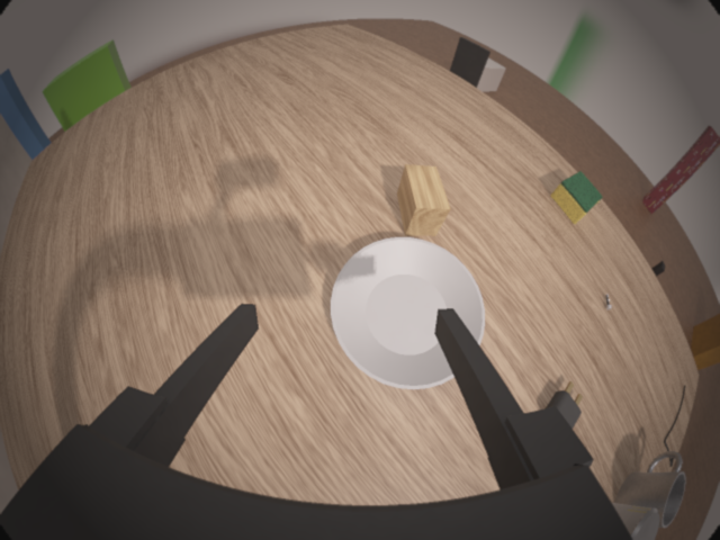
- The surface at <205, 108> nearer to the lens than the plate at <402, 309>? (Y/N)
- N
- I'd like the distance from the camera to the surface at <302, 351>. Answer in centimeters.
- 23.2 cm
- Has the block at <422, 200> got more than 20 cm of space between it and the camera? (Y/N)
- Y
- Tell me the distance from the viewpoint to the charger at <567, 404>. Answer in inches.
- 7.9 in
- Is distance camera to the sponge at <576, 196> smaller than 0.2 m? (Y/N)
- N
